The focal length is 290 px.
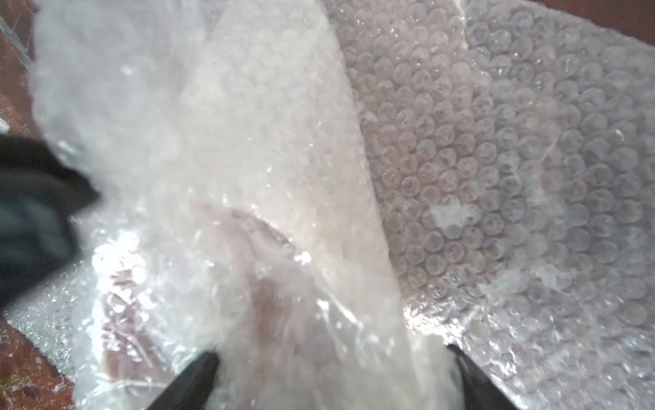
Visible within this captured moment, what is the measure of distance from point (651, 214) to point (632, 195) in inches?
0.40

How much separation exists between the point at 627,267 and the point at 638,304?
1.6cm

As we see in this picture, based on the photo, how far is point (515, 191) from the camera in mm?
139

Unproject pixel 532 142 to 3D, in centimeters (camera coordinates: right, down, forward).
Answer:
(9.8, -2.8, 13.6)

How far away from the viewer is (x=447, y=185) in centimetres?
14.6

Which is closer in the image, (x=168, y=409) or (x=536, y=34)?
(x=168, y=409)

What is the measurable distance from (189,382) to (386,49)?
15.5 centimetres

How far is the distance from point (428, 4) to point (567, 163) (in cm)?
9.9

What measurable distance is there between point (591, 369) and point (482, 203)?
0.085 metres

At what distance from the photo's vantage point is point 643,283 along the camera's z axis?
5.09 inches

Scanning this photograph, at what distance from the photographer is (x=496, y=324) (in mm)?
145

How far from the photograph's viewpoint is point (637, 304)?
0.130m

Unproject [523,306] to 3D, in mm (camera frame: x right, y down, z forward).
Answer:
(95, 45, 142)

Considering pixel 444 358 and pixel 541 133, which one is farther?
pixel 541 133

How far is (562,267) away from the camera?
13.6cm

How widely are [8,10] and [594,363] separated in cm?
42.7

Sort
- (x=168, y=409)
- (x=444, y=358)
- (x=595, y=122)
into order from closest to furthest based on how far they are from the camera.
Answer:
(x=168, y=409) → (x=444, y=358) → (x=595, y=122)

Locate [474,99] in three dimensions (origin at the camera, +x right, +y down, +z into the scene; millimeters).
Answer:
(73, -49, 141)

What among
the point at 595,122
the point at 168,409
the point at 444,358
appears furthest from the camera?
the point at 595,122

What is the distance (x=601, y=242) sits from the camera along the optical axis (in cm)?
13.2

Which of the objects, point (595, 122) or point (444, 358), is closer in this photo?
point (444, 358)

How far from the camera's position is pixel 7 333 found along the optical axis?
23.1 cm

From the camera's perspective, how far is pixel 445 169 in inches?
5.76
